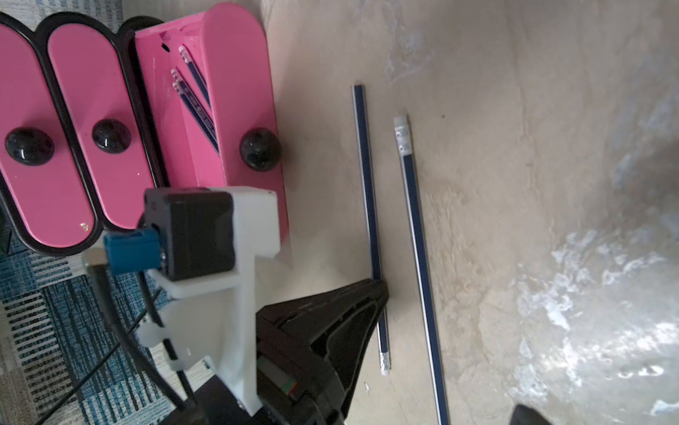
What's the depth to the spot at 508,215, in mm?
around 151 millimeters
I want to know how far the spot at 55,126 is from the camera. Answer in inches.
around 13.0 inches
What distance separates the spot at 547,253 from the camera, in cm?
around 14.1 centimeters
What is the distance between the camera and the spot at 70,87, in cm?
around 33.3 centimeters
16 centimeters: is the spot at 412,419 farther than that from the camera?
yes
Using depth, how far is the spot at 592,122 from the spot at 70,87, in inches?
around 15.9 inches
